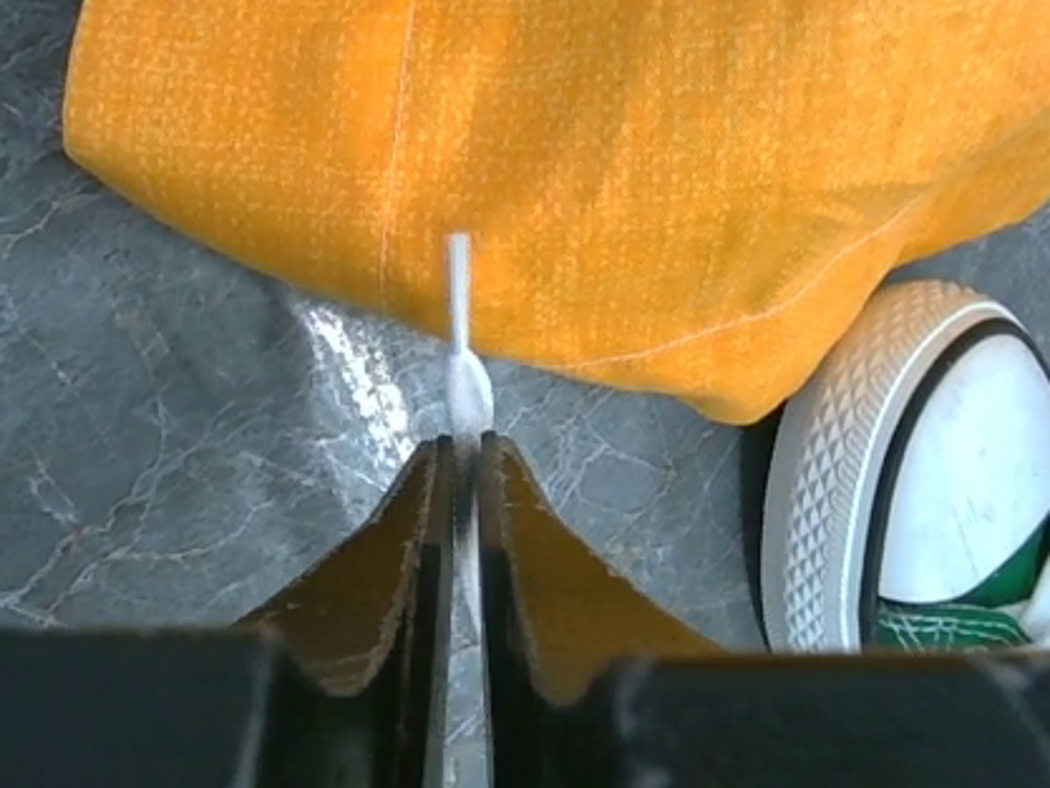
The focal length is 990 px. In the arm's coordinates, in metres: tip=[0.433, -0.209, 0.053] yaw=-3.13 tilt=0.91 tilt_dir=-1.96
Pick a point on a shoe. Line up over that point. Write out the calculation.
Shoe: at (932, 522)
Spot straight below the gripper: (370, 424)
Error right in the image ≈ 0.108 m
Error up in the image ≈ -0.023 m
Image right, in the arm's axes = (cos(yaw), sin(yaw)) = (cos(-3.13), sin(-3.13)) = (-1.000, -0.012)
Image up, in the arm's axes = (-sin(yaw), cos(yaw)) = (0.012, -1.000)
Move = error right × image right + error up × image up = 0.108 × (-1.000, -0.012) + (-0.023) × (0.012, -1.000) = (-0.108, 0.022) m
Goal = tip + move = (0.433, -0.209) + (-0.108, 0.022) = (0.325, -0.187) m
Distance to move = √((-0.108)² + 0.022²) = 0.110 m
Already lined up (within 0.02 m)? 0.110 ≥ 0.02, so no
